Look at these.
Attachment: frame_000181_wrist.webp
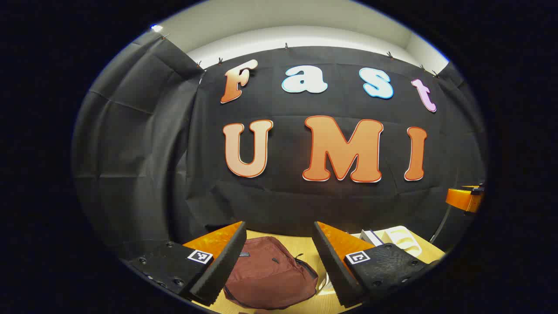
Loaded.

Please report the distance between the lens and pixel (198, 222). Approximately 60.2cm
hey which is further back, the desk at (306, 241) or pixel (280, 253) The desk at (306, 241)
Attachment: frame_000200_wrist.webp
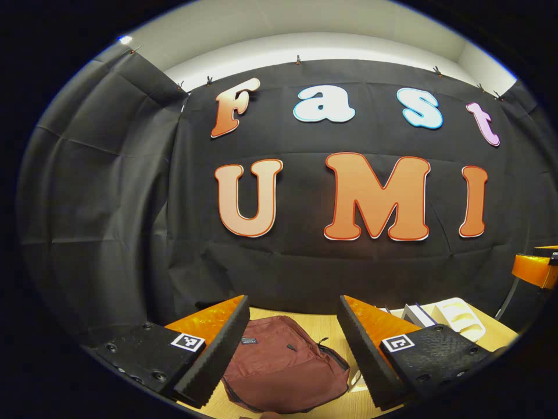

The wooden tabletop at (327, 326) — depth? Approximately 56.5cm
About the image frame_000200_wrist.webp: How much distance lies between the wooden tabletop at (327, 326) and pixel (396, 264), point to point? Approximately 37.1cm
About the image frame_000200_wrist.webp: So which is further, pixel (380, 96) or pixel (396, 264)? Pixel (380, 96)
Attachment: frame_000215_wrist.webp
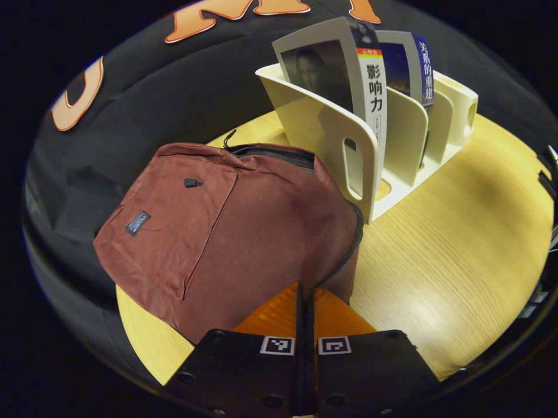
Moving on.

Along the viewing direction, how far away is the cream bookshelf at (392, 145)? Approximately 19.0cm
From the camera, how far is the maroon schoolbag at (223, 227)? Approximately 21.9cm
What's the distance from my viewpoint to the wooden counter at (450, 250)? Approximately 15.4cm
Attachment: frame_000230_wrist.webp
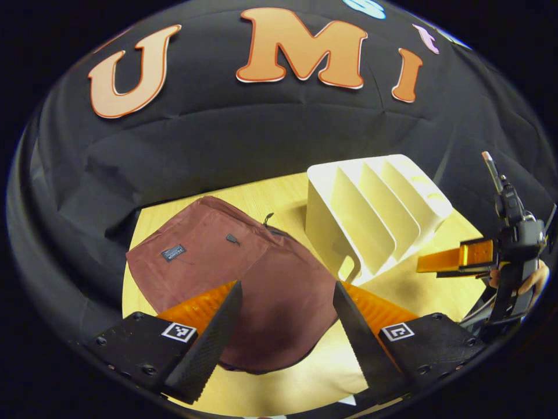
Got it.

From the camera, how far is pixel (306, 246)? Approximately 47.6cm
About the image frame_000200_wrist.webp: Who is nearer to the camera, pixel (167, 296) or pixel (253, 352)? Pixel (253, 352)
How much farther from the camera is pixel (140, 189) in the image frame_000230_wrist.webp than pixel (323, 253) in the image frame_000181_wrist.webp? 39.1cm
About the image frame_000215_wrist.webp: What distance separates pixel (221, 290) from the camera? Approximately 17.4cm
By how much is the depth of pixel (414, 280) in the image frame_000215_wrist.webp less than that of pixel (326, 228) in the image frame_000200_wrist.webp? 45.0cm
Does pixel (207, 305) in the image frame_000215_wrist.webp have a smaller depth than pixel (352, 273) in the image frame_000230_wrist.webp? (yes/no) Yes
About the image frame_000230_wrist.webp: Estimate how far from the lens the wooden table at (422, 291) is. Approximately 32.2cm
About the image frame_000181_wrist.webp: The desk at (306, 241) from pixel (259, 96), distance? Approximately 95.8cm
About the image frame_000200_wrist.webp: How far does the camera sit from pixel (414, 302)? Approximately 53.0cm
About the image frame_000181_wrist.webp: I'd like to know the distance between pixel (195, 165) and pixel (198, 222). Approximately 38.4cm
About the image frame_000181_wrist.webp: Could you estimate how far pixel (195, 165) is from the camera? Approximately 75.4cm
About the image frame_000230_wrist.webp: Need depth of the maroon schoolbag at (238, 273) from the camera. Approximately 33.4cm
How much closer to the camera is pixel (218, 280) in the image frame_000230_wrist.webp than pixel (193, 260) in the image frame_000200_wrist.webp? 41.7cm
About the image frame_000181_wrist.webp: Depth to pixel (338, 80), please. Approximately 68.3cm
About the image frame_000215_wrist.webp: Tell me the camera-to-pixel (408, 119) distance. Approximately 13.6cm
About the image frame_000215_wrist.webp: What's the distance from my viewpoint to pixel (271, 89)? Approximately 20.1cm
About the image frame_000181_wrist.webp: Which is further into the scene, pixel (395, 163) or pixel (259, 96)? Pixel (259, 96)
